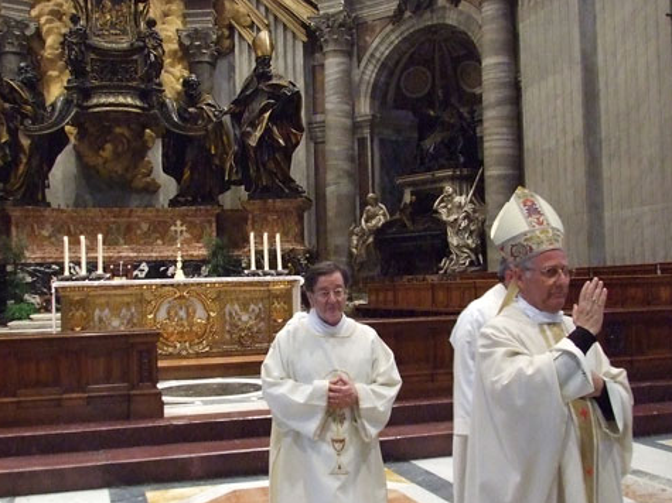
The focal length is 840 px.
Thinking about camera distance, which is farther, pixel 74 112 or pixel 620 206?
pixel 74 112

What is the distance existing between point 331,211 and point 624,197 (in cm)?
735

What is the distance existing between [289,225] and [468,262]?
10.8ft

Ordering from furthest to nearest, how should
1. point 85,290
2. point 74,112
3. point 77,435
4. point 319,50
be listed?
point 319,50
point 74,112
point 85,290
point 77,435

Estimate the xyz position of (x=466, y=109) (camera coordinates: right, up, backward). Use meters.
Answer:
(2.76, 3.01, -17.81)

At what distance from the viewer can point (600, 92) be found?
41.0 ft

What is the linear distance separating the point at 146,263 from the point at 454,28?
309 inches

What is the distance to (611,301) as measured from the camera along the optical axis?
9864mm

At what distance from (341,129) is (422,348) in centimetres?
1106

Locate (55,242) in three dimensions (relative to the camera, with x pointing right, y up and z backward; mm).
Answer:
(-5002, 164, -14989)

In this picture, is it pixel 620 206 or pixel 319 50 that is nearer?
pixel 620 206

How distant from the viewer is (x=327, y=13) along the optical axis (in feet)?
60.3

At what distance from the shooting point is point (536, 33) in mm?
13537

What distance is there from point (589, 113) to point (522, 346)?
1075 centimetres

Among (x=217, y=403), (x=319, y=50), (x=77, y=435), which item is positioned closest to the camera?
(x=77, y=435)

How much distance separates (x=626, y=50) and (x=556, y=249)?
1037 cm

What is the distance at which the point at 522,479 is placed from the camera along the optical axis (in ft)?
8.18

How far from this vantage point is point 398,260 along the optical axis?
55.5 feet

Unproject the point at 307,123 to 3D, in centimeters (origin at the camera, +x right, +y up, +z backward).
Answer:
(-63, 287, -1884)

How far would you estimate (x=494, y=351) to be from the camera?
2572 millimetres

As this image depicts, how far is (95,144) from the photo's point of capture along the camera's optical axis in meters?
16.3

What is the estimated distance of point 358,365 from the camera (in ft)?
11.6

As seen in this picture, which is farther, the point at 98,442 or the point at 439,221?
the point at 439,221
